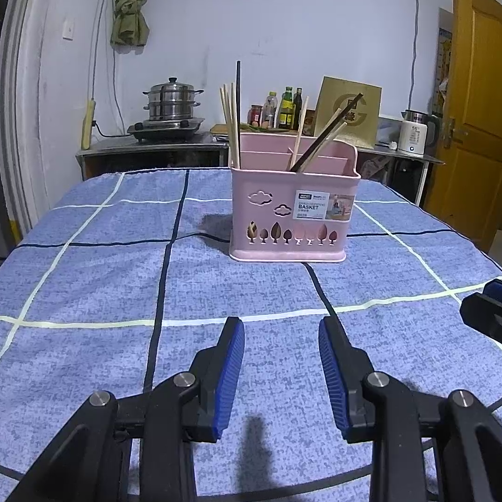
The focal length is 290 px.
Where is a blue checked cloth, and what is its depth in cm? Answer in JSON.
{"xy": [62, 325], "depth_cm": 20.6}
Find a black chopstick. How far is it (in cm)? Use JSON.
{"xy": [334, 125], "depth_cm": 27.3}
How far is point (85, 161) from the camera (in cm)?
109.5
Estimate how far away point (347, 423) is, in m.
0.07
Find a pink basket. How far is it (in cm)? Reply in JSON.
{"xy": [301, 213], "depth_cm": 32.6}
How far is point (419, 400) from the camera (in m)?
0.07
